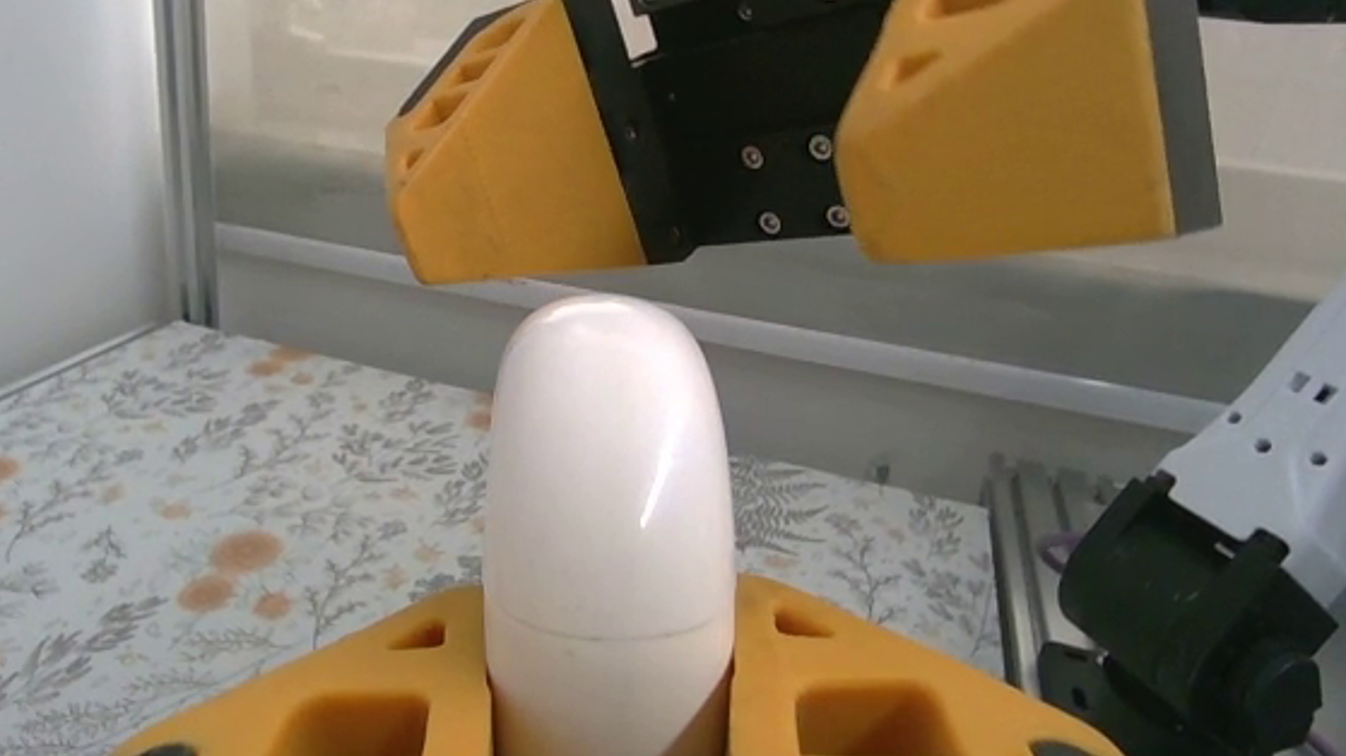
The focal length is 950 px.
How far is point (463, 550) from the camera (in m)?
0.58
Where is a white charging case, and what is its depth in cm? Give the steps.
Pixel: (605, 576)
Endpoints: (482, 571), (735, 571)
Size in pixels = 735 - 482 = 253 px
Actual size: about 2.0 cm
Depth = focal length * actual size / size in pixels = 950 * 2.0 / 253 = 7.5 cm
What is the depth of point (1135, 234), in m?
0.10
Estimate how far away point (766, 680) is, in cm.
7.1
